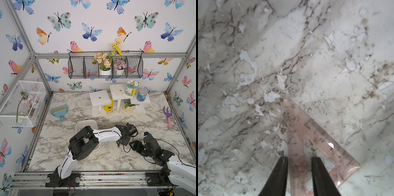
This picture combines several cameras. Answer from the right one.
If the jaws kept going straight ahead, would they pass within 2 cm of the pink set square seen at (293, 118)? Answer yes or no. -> no
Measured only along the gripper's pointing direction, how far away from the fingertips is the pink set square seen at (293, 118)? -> Roughly 0.6 in ahead of the tips.
